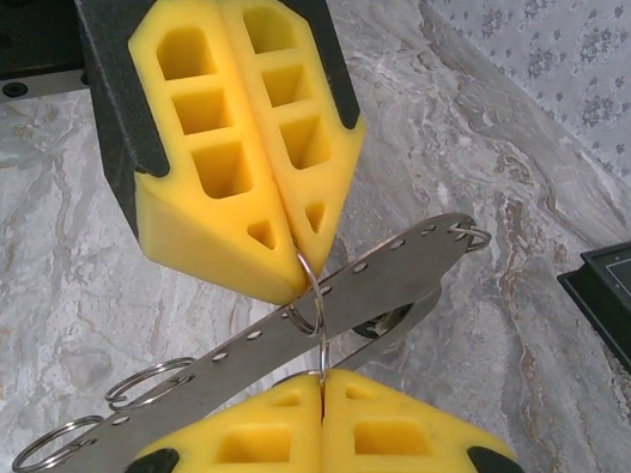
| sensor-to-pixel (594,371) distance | 0.41 meters. |
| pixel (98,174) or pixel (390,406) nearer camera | Pixel (390,406). |
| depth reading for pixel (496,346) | 0.41 meters. |
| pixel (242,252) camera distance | 0.09 meters. |
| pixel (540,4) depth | 0.67 meters. |
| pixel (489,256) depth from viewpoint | 0.47 meters. |
